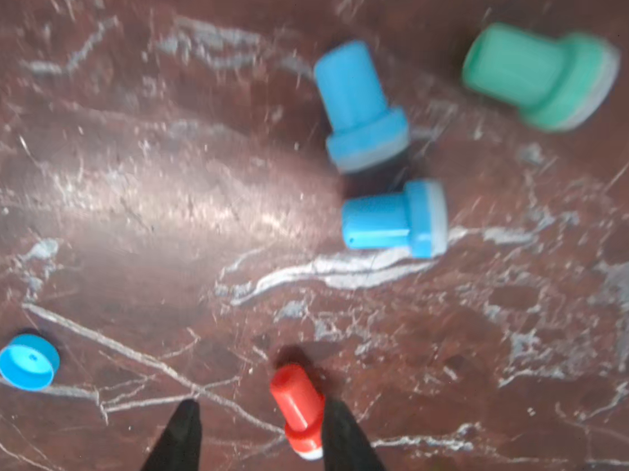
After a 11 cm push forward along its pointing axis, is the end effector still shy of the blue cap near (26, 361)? no
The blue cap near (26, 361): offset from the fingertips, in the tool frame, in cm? left: 11.5, down: 6.0 and forward: 7.0
